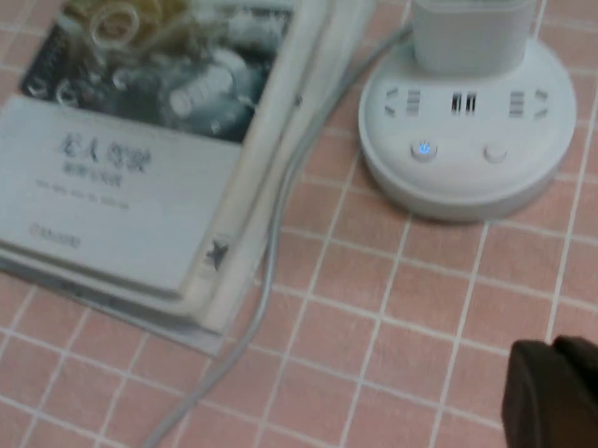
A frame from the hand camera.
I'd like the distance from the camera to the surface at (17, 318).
39.2 cm
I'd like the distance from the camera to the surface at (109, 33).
42.9 cm
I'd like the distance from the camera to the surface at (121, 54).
41.9 cm
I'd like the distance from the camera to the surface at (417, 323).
33.8 cm
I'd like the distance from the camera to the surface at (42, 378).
37.1 cm
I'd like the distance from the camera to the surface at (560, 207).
34.7 cm
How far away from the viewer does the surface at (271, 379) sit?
34.2 cm
